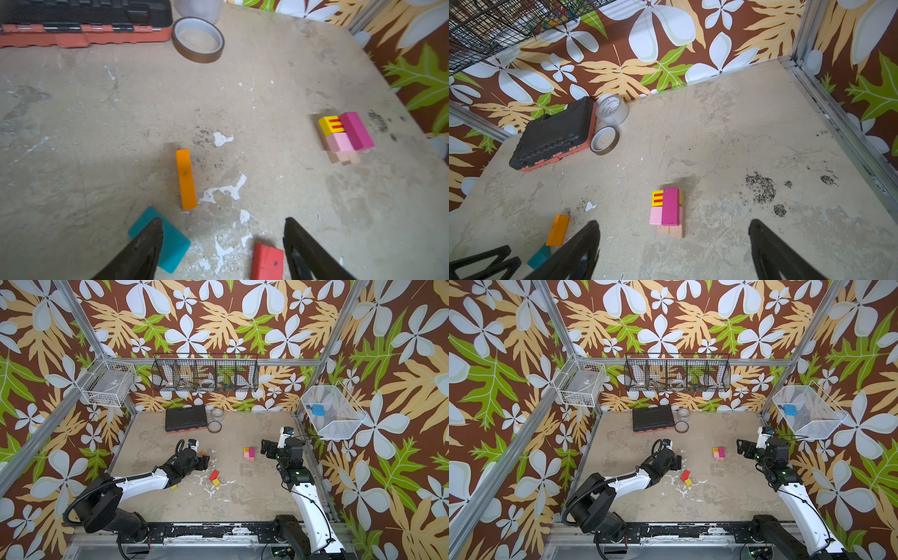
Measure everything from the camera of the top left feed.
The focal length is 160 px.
My camera shows the red block @ [267, 262]; should I move up or down in this frame to point straight at it? -> down
Is the orange plank @ [185, 179] on the gripper's line, within 30 millimeters? Return a boolean. -> False
How far left or right of the fingertips is the magenta bar @ [356, 131] in mm? -> right 214
Along the approach direction, how far is the magenta bar @ [356, 131] past the fingertips in mm? Leave out the unit. -> 165
